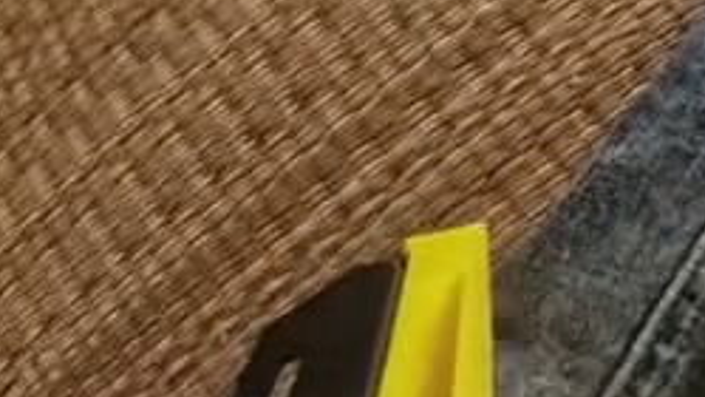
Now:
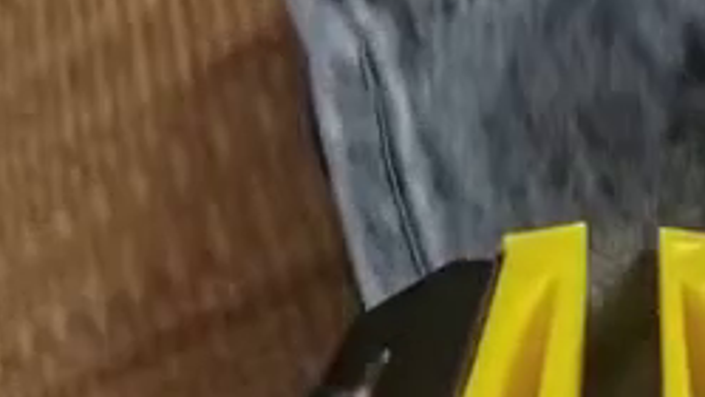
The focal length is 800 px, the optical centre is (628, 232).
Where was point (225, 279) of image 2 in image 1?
[6, 395]
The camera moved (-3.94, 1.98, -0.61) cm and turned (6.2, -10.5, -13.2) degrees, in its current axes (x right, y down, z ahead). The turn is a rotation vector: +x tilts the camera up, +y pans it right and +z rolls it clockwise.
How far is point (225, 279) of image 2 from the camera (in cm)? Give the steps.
In image 1: (6, 395)
Lens distortion: too large to triangulate
Estimated depth ≈ 26.2 cm
